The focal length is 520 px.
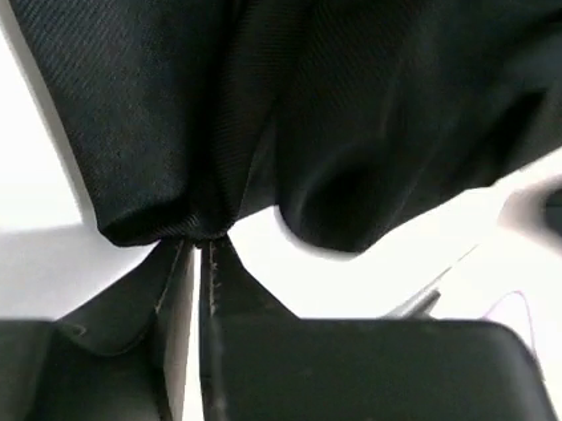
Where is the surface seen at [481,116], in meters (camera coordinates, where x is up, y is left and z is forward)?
(0.030, -0.062, 0.170)

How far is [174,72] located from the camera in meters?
0.12

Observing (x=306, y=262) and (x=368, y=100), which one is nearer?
(x=368, y=100)

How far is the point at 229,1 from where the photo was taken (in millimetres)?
115

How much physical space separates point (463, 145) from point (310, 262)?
0.10 m

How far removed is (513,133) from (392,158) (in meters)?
0.05

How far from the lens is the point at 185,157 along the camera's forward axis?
132 millimetres

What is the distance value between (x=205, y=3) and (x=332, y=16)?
32mm

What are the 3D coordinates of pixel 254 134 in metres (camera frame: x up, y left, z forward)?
(0.020, 0.007, 0.136)

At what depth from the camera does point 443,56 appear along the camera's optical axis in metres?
0.14

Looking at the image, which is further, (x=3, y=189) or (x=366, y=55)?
(x=366, y=55)

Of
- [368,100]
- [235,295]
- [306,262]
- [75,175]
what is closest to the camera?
[235,295]

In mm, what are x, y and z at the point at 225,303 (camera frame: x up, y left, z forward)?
(-16, 10, 88)

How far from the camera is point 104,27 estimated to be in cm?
9.6

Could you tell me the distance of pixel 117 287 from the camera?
94 millimetres

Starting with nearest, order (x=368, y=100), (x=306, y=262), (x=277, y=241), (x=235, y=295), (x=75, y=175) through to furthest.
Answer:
(x=235, y=295)
(x=75, y=175)
(x=368, y=100)
(x=277, y=241)
(x=306, y=262)

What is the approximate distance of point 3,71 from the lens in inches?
3.40

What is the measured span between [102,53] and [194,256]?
0.171 ft

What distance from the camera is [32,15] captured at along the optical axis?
0.08 metres

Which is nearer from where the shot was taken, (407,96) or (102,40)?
(102,40)

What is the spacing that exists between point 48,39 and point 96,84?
15 mm

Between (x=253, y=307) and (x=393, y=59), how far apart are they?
3.01 inches

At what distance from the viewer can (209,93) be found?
12.7 centimetres
